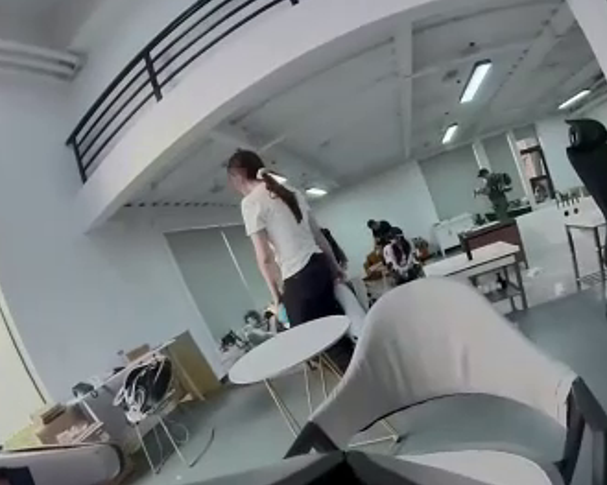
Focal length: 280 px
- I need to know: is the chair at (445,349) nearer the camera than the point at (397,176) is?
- Yes.
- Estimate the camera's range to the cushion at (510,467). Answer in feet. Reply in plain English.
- The cushion at (510,467) sits about 1 ft away.
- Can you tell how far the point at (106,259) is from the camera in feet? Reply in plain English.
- 11 ft.
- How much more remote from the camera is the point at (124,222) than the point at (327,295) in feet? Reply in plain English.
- Around 7 ft, I think.
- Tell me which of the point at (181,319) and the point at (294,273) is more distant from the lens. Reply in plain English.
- The farther one is the point at (181,319).
